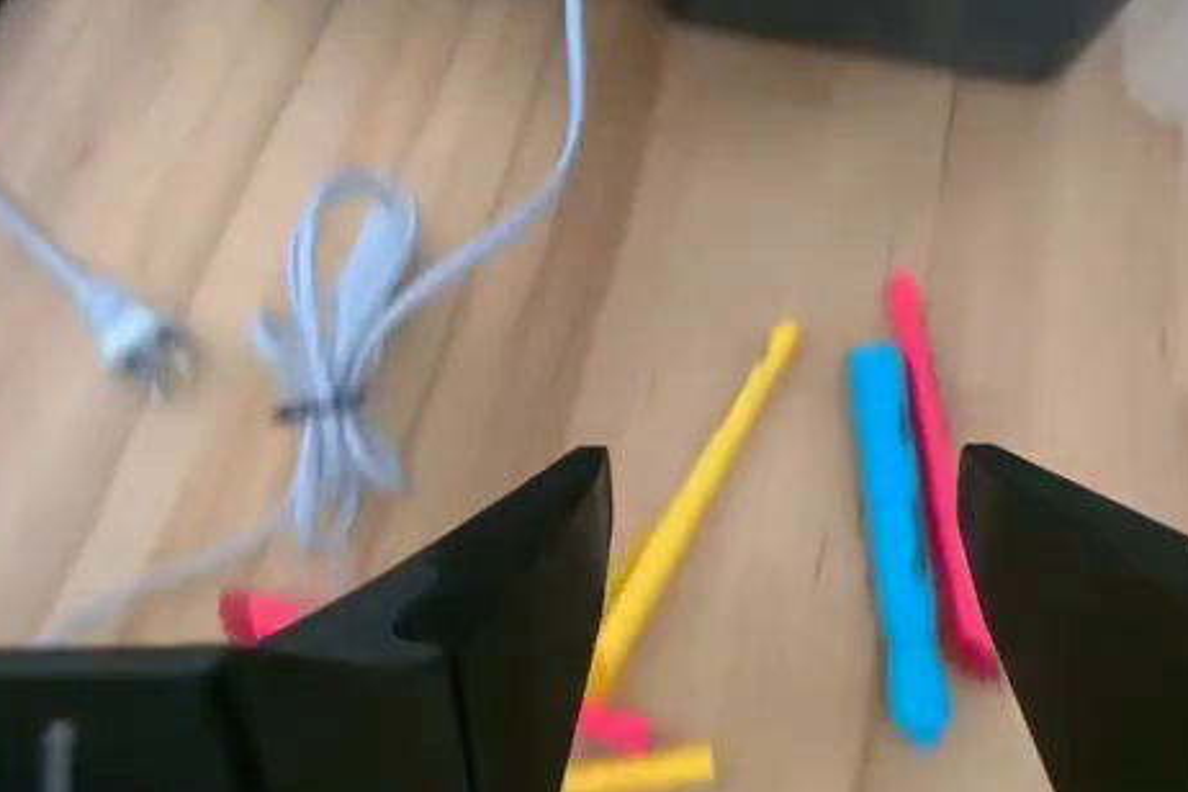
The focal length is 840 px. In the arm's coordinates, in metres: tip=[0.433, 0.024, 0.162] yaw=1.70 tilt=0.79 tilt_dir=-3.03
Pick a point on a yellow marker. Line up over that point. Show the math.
Yellow marker: pixel (649, 572)
Spot straight below the gripper: (742, 630)
Error right in the image ≈ -0.029 m
Error up in the image ≈ 0.016 m
Image right, in the arm's axes = (cos(yaw), sin(yaw)) = (cos(1.70), sin(1.70)) = (-0.129, 0.992)
Image up, in the arm's axes = (-sin(yaw), cos(yaw)) = (-0.992, -0.129)
Move = error right × image right + error up × image up = -0.029 × (-0.129, 0.992) + 0.016 × (-0.992, -0.129) = (-0.012, -0.031) m
New position = tip + move = (0.433, 0.024) + (-0.012, -0.031) = (0.421, -0.007) m
Length of the move = √((-0.012)² + (-0.031)²) = 0.033 m
Lined up already (within 0.02 m)? 0.033 ≥ 0.02, so no
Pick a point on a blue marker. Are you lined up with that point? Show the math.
Blue marker: pixel (891, 474)
Spot straight below the gripper: (742, 630)
Error right in the image ≈ 0.046 m
Error up in the image ≈ 0.044 m
Image right, in the arm's axes = (cos(yaw), sin(yaw)) = (cos(1.70), sin(1.70)) = (-0.129, 0.992)
Image up, in the arm's axes = (-sin(yaw), cos(yaw)) = (-0.992, -0.129)
Move = error right × image right + error up × image up = 0.046 × (-0.129, 0.992) + 0.044 × (-0.992, -0.129) = (-0.050, 0.040) m
New position = tip + move = (0.433, 0.024) + (-0.050, 0.040) = (0.383, 0.064) m
Length of the move = √((-0.050)² + 0.040²) = 0.064 m
Lined up (within 0.02 m)? 0.064 ≥ 0.02, so no
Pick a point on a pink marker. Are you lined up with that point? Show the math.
Pink marker: pixel (934, 441)
Spot straight below the gripper: (742, 630)
Error right in the image ≈ 0.063 m
Error up in the image ≈ 0.057 m
Image right, in the arm's axes = (cos(yaw), sin(yaw)) = (cos(1.70), sin(1.70)) = (-0.129, 0.992)
Image up, in the arm's axes = (-sin(yaw), cos(yaw)) = (-0.992, -0.129)
Move = error right × image right + error up × image up = 0.063 × (-0.129, 0.992) + 0.057 × (-0.992, -0.129) = (-0.065, 0.055) m
New position = tip + move = (0.433, 0.024) + (-0.065, 0.055) = (0.368, 0.079) m
Length of the move = √((-0.065)² + 0.055²) = 0.085 m
Lined up (within 0.02 m)? 0.085 ≥ 0.02, so no
